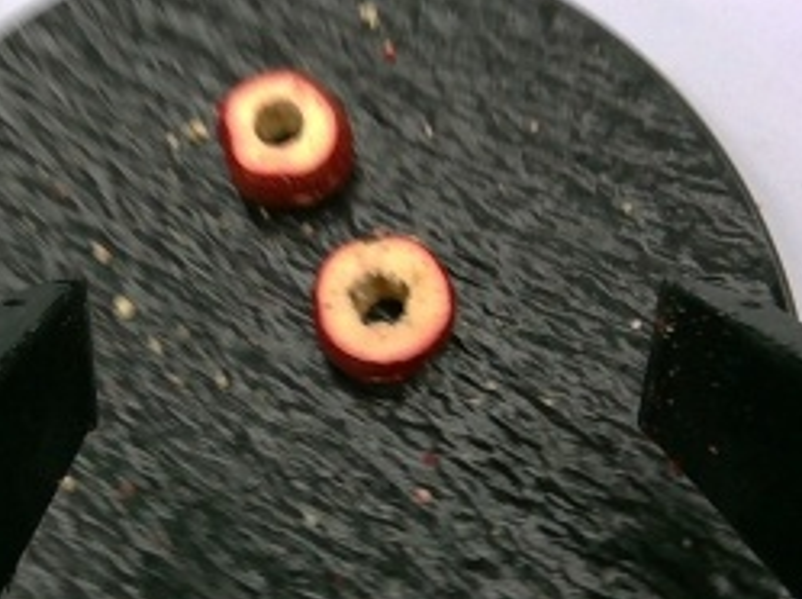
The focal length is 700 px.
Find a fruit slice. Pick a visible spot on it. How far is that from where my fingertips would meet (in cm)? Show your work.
Where the fingertips would meet: at (360, 301), depth ≈ 11.2 cm
Fruit slice: at (285, 123), depth ≈ 15.6 cm
Ahead = object depth − fingertip depth = 15.6 − 11.2 = 4.4 cm
Right of the fingertips ≈ -1.3 cm
Down from the fingertips ≈ -3.7 cm
Distance = √(ahead² + right² + down²) = √(4.4² + (-1.3)² + (-3.7)²) = 5.9 cm
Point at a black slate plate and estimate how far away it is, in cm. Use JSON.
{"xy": [243, 532], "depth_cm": 14.3}
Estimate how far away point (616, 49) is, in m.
0.155
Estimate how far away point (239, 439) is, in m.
0.150
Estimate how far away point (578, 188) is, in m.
0.152
